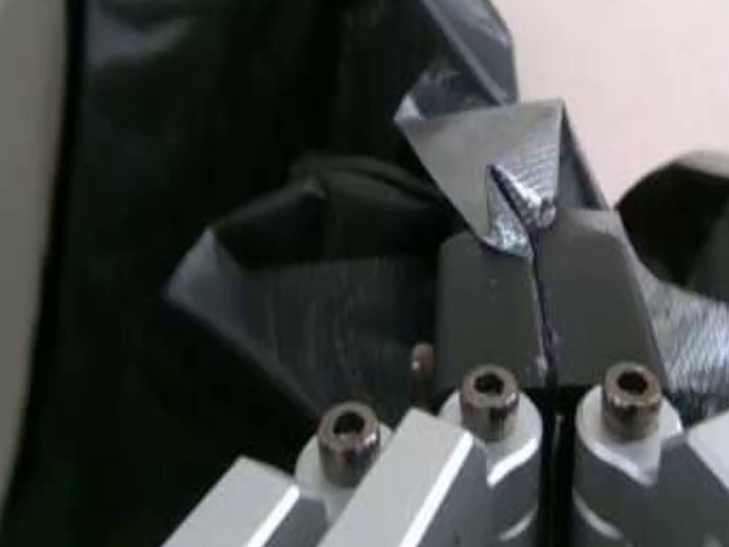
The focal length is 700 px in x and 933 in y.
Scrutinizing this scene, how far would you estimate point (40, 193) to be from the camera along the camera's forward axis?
39.1 centimetres

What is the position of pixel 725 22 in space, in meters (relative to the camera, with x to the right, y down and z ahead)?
(0.308, -0.160, 0.551)

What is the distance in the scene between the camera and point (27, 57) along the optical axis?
374mm

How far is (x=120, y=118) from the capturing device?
0.314 m

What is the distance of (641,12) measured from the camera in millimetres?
515

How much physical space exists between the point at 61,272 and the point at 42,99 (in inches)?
4.12

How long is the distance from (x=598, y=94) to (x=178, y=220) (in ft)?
1.081

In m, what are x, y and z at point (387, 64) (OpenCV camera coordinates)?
(0.013, -0.088, 0.388)

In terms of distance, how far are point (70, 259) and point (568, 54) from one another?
0.353 meters

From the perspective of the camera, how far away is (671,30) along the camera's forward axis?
530mm

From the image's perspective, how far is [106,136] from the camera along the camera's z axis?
0.311m

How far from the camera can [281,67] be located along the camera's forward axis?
0.369m

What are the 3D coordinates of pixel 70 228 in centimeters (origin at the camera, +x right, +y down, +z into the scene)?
(-12.2, -1.5, 30.9)

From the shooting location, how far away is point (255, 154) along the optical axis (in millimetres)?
370

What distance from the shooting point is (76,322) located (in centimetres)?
31.8

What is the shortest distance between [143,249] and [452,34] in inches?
7.46
